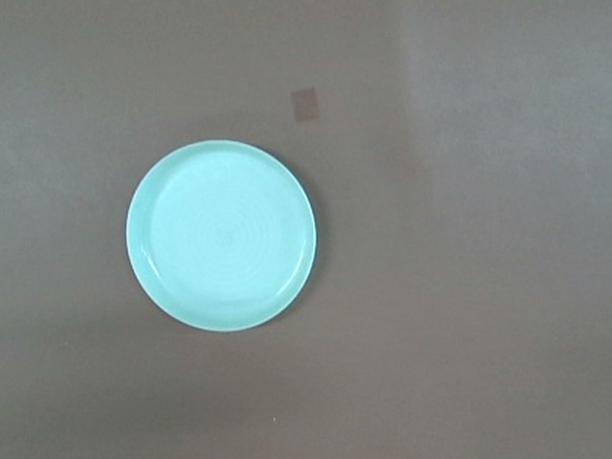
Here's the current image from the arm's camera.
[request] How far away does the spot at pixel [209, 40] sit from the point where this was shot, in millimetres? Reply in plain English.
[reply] Around 562 mm.
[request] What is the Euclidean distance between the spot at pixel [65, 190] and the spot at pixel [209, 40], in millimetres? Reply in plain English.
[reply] Estimated: 204 mm.
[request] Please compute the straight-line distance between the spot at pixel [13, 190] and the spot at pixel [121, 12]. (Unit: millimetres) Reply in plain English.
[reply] I'd say 204 mm.
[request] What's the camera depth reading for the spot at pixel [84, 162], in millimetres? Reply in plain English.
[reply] Roughly 577 mm from the viewpoint.
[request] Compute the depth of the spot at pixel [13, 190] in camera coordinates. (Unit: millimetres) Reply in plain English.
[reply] 584 mm, roughly.
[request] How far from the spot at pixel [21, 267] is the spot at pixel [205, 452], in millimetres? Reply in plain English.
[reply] Close to 267 mm.
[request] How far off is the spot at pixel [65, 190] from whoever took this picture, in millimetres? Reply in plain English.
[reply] 580 mm or so.
